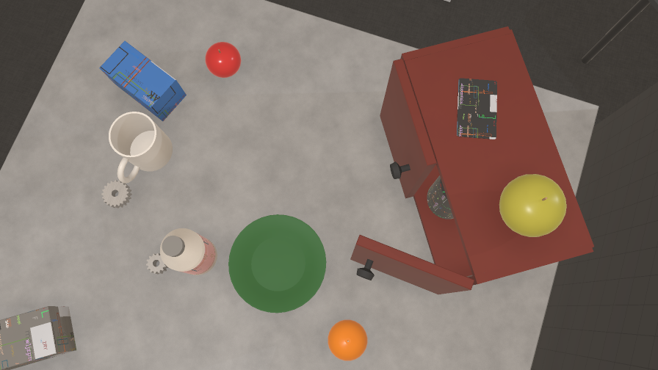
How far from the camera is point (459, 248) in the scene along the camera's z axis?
0.938m

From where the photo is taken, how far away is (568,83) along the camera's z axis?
2.026 m

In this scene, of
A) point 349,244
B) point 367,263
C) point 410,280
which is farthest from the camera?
point 349,244

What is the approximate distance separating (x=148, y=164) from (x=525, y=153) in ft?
2.001

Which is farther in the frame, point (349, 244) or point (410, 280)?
point (349, 244)

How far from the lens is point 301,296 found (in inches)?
36.10

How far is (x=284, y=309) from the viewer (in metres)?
0.908

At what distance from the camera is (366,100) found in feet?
3.315

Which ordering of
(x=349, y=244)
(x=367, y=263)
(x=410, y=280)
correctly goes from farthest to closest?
1. (x=349, y=244)
2. (x=410, y=280)
3. (x=367, y=263)

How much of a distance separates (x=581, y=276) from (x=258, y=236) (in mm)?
552

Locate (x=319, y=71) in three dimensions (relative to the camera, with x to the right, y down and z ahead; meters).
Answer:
(-0.018, -0.211, 1.023)

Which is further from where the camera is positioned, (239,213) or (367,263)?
(239,213)

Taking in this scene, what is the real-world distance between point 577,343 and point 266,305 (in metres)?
0.498

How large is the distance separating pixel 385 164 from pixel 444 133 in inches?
9.43

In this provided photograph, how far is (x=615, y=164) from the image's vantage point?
3.096 feet

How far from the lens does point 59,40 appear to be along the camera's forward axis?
207.7 cm

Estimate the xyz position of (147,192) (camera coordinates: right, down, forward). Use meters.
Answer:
(-0.321, 0.014, 0.974)

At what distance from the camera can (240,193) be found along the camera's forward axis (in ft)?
3.192

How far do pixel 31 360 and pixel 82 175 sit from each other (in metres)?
0.317

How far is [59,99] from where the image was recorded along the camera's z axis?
101.4 cm

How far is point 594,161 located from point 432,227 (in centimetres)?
35.9

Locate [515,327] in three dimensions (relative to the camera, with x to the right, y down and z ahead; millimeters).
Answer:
(312, 239, 920)
